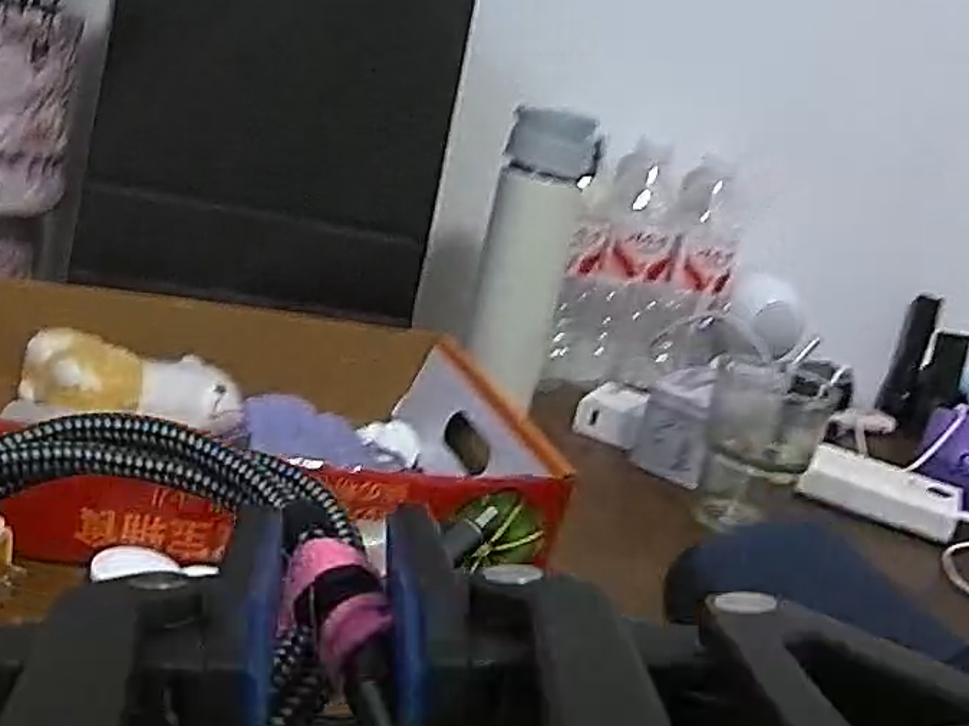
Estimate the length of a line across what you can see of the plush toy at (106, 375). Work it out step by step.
True size ≈ 13.2 cm
Edge pixels: (23, 362), (242, 397)
Apparent size = √((242 − 23)² + (397 − 362)²) = 222 px
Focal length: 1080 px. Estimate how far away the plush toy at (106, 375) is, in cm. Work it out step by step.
Distance from the camera = focal length × true size ÷ apparent size = 1080 × 13.2 ÷ 222 = 64.2 cm
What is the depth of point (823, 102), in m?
0.93
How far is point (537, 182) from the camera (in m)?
0.75
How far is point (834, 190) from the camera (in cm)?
95.8
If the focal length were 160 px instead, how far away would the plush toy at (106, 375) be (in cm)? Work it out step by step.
Distance from the camera = focal length × true size ÷ apparent size = 160 × 13.2 ÷ 222 = 9.5 cm
